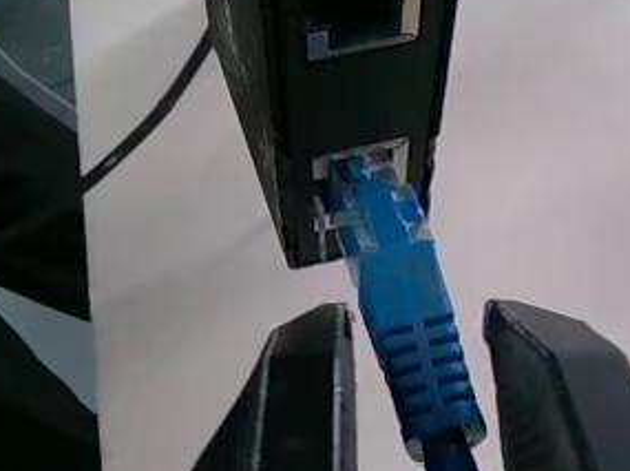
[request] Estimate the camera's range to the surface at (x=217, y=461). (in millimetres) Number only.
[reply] 72
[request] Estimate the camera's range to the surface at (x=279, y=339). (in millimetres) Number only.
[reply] 91
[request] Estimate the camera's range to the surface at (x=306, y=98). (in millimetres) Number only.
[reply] 102
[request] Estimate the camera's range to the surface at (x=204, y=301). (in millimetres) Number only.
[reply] 302
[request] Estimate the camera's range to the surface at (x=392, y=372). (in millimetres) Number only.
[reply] 93
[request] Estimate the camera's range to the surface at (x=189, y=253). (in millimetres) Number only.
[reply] 318
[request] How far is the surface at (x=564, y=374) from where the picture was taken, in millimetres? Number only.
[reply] 74
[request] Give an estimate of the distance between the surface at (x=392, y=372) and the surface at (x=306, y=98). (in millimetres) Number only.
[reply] 33
